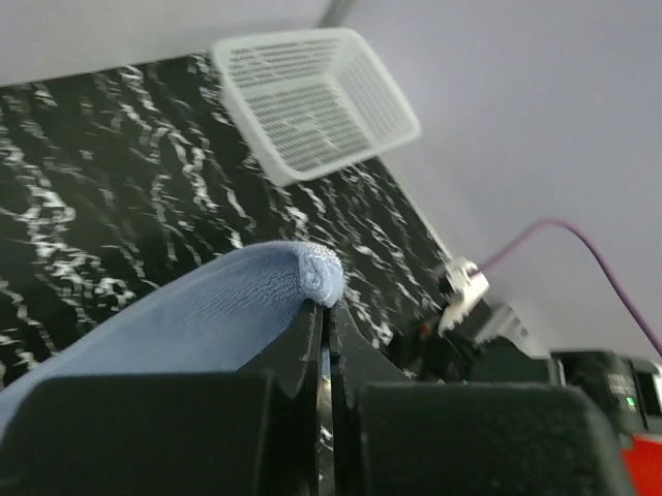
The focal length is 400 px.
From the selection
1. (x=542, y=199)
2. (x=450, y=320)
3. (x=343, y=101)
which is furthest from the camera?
(x=343, y=101)

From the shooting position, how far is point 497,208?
2.618 ft

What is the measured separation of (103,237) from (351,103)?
1.839 ft

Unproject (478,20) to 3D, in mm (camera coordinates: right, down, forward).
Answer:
(245, -389, 669)

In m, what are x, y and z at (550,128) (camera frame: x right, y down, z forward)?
(0.365, -0.206, 0.668)

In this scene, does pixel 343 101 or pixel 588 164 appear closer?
pixel 588 164

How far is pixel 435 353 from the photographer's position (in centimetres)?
42.4

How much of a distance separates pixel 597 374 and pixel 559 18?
526mm

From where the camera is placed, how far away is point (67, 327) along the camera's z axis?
489 millimetres

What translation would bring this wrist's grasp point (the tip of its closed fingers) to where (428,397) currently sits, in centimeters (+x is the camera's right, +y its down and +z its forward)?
(1.1, -0.5, -11.0)

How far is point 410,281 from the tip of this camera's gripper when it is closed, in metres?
0.65

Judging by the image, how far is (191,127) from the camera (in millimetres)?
670

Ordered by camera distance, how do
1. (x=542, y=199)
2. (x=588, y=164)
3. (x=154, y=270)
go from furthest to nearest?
(x=542, y=199)
(x=588, y=164)
(x=154, y=270)

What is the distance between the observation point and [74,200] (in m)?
0.54

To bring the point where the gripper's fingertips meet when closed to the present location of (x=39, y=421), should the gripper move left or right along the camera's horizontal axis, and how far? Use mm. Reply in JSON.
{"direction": "left", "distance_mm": 21}

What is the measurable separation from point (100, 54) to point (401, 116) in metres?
0.53

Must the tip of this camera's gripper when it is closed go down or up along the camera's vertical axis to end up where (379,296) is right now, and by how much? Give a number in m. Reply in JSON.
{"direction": "down", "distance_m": 0.061}

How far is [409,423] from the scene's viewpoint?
41mm

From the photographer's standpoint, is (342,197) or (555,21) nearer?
(555,21)

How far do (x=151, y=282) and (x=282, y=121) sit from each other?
0.39m

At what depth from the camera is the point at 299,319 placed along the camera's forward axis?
4.41 inches

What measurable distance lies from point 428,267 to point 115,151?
0.59 meters

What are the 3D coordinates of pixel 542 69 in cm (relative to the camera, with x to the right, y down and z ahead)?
(33.6, -29.2, 63.8)

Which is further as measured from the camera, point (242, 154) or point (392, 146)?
point (392, 146)

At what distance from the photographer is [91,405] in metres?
0.03

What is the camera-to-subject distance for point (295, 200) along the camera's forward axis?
0.72 meters

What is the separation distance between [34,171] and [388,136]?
605mm
